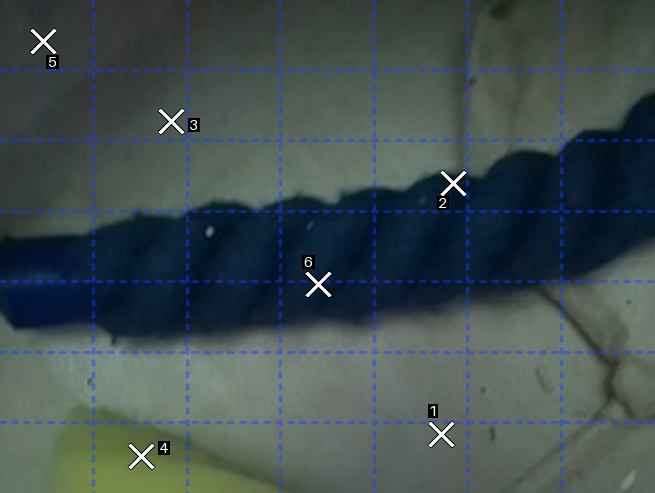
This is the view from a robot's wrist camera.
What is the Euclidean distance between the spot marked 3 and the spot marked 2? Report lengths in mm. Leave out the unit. 40
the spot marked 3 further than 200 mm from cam no
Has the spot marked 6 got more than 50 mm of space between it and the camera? yes
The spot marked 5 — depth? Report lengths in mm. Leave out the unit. 106
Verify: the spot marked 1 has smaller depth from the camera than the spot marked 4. no
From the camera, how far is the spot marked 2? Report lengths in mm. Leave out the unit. 106
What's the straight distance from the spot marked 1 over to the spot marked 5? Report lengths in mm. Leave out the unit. 75
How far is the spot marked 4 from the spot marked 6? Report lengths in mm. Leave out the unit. 30
